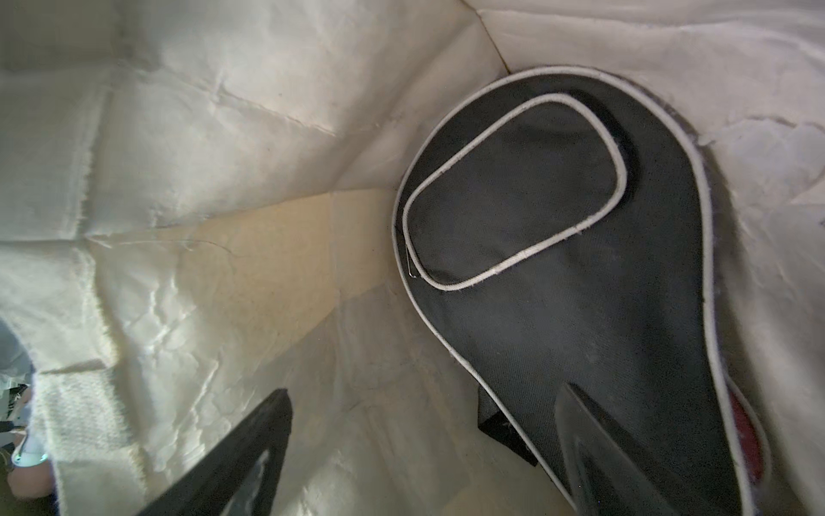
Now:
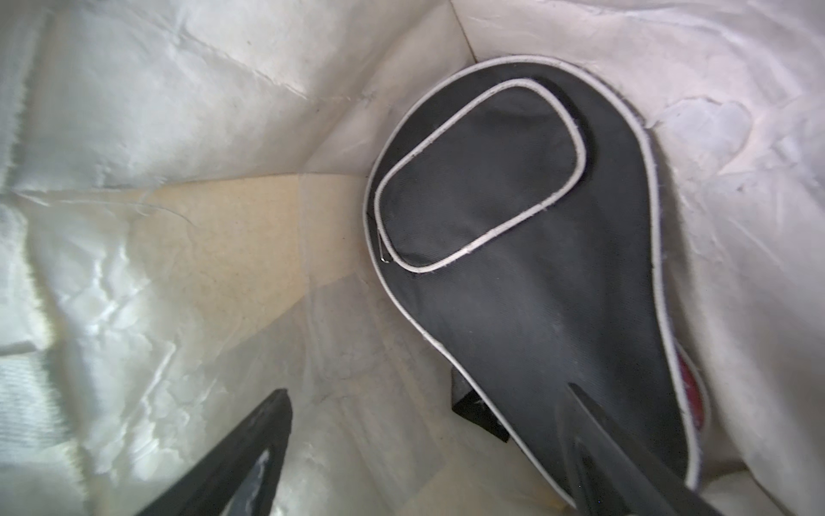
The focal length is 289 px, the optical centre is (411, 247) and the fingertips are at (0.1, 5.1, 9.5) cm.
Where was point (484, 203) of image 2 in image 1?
[515, 223]
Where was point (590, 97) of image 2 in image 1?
[634, 111]
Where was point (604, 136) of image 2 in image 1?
[649, 155]
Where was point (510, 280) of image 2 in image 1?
[541, 304]
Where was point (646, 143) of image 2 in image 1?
[699, 163]
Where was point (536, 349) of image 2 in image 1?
[567, 377]
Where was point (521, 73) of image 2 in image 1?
[557, 86]
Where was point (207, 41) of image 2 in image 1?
[243, 96]
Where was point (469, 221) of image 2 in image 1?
[498, 240]
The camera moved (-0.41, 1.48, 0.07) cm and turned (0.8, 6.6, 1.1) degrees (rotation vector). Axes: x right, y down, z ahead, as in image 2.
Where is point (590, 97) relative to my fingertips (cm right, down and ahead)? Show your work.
Same point in image 1: (634, 111)
Lens distortion: small, but non-square pixels can throw off triangulation
Depth ≈ 17.0 cm
Right of the camera ≈ 10.5 cm
Down from the camera ≈ -8.2 cm
From the fingertips = (right, down, depth) − fingertips = (10.5, -8.2, 17.0) − (0.1, 5.1, 9.5) = (10.4, -13.3, 7.5) cm
Would the fingertips close on that exact spot? no
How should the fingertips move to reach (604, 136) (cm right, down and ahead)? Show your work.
Same point in image 1: (649, 155)
Lens distortion: small, but non-square pixels can throw off triangulation
Depth ≈ 16.9 cm
Right of the camera ≈ 11.3 cm
Down from the camera ≈ -6.0 cm
From the fingertips = (right, down, depth) − fingertips = (11.3, -6.0, 16.9) − (0.1, 5.1, 9.5) = (11.2, -11.1, 7.4) cm
Would the fingertips close on that exact spot? no
